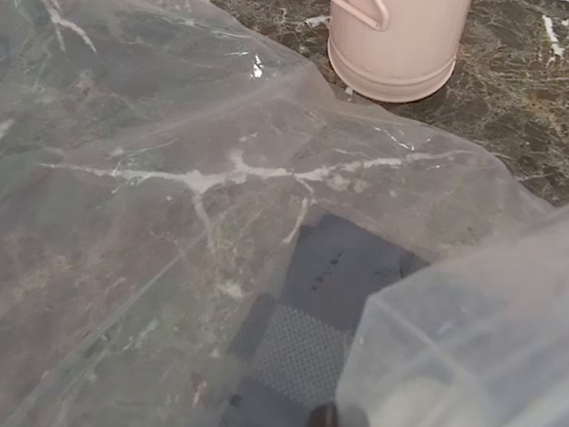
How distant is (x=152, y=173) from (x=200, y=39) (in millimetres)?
108

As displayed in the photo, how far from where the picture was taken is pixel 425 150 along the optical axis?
0.32 m

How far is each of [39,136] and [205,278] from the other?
0.479 feet

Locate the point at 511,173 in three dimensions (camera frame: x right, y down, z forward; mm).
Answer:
(141, -23, 306)

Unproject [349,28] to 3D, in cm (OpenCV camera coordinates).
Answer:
(4.0, -10.6, 30.3)

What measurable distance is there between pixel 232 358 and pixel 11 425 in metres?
0.10

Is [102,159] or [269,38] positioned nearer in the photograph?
[102,159]

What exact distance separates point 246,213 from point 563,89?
0.23 meters

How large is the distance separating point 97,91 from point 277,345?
0.666ft

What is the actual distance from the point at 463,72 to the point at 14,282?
30.0 centimetres

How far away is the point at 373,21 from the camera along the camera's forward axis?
0.919ft

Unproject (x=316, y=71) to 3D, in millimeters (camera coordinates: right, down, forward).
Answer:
(23, -94, 353)

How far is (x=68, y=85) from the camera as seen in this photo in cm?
36.1

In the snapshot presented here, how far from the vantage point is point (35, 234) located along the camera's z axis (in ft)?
1.03

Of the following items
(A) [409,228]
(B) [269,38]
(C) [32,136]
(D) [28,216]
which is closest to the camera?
(A) [409,228]

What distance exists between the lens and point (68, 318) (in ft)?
0.95

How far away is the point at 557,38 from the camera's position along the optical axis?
354mm

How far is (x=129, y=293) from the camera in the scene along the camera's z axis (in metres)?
0.29

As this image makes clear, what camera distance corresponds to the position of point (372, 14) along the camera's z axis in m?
0.28

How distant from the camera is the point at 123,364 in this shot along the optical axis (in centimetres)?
27.9

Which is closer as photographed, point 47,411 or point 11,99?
point 47,411

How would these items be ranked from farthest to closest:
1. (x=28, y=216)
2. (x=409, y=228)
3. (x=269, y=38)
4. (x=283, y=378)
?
(x=269, y=38), (x=28, y=216), (x=409, y=228), (x=283, y=378)
